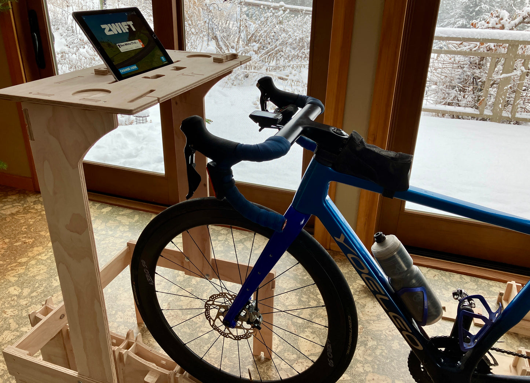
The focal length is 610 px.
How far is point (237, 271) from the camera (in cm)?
198.7
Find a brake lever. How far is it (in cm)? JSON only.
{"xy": [191, 171], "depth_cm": 140.0}
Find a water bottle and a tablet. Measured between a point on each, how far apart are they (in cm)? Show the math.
Water bottle: pixel (406, 279), depth ≈ 153.2 cm
Tablet: pixel (123, 40), depth ≈ 159.0 cm
Offset in the image plane ≈ 95.8 cm
Depth offset = 159.0 - 153.2 = 5.8 cm
Straight-line distance = √(offset in the image plane² + depth offset²) = √(95.8² + 5.8²) = 96.0 cm
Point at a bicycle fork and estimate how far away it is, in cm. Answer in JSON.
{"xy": [266, 262], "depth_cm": 158.7}
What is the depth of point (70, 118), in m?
1.36
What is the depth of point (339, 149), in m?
1.43
